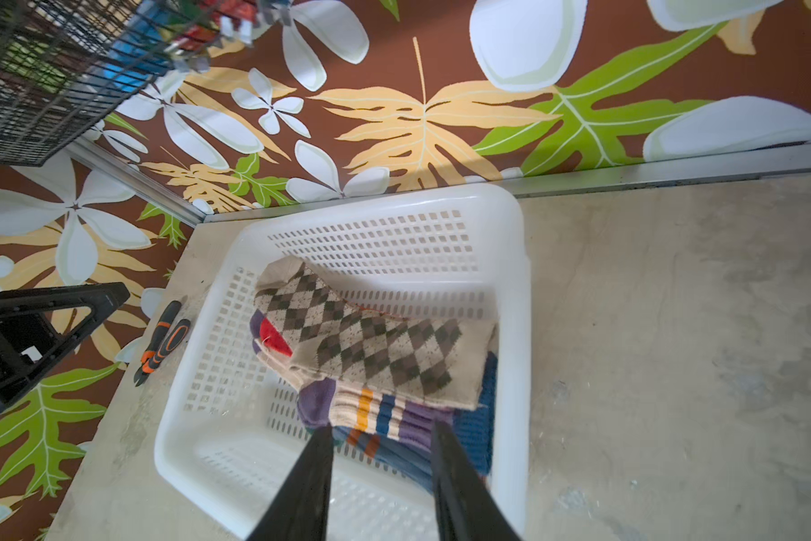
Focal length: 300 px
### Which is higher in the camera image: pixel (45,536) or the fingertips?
the fingertips

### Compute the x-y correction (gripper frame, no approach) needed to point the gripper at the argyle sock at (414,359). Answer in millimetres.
29 mm right, then 88 mm down

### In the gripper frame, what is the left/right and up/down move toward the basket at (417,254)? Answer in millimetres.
40 mm right, then 43 mm down

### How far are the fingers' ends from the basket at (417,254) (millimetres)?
241 mm

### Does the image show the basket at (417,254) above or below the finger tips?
above

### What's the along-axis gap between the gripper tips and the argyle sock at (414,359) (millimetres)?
133 mm

